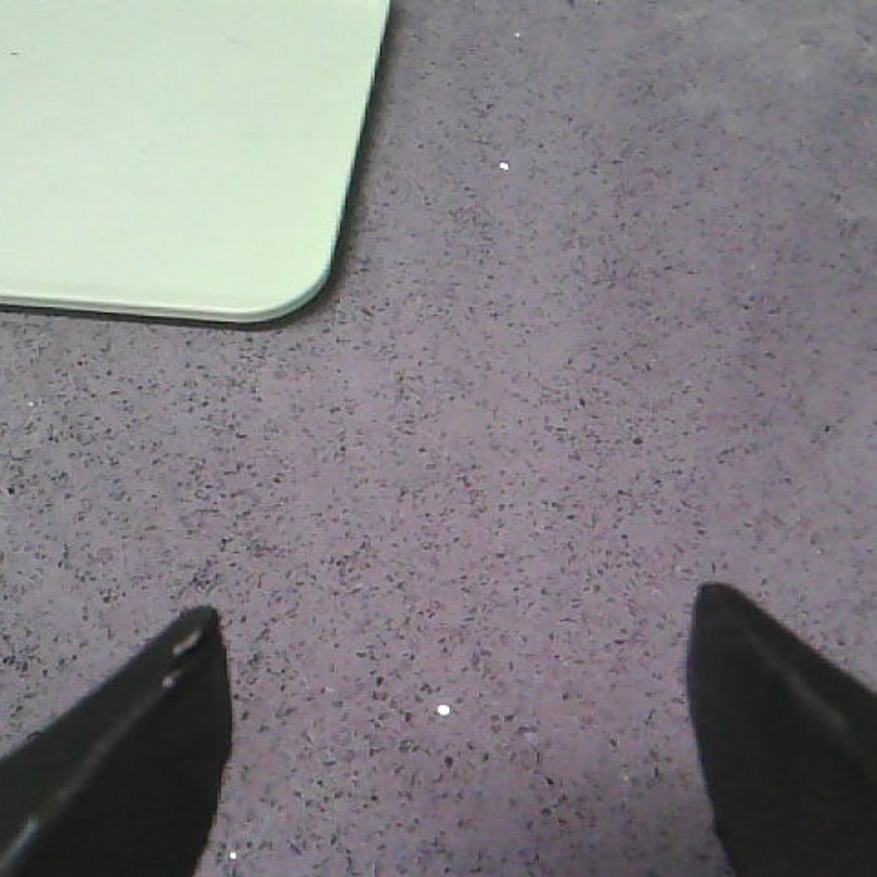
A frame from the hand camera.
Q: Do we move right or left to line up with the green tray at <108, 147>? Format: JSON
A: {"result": "left"}
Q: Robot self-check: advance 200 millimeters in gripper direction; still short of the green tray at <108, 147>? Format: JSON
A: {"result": true}
